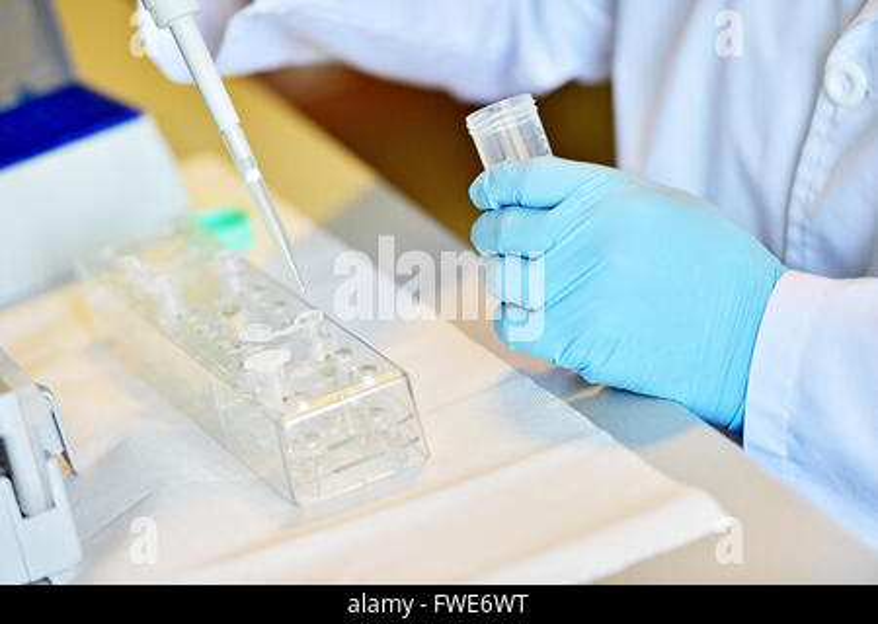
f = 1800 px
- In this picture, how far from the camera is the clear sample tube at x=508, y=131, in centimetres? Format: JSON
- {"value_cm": 71.5}
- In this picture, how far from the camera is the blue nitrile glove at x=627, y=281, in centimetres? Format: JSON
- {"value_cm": 69.8}
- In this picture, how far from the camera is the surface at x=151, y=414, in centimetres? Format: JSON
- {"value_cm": 72.6}
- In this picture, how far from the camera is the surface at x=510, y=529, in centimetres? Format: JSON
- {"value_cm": 62.4}
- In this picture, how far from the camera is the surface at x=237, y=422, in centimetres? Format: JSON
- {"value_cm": 67.9}
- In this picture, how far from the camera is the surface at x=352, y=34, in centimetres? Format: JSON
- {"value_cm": 90.4}
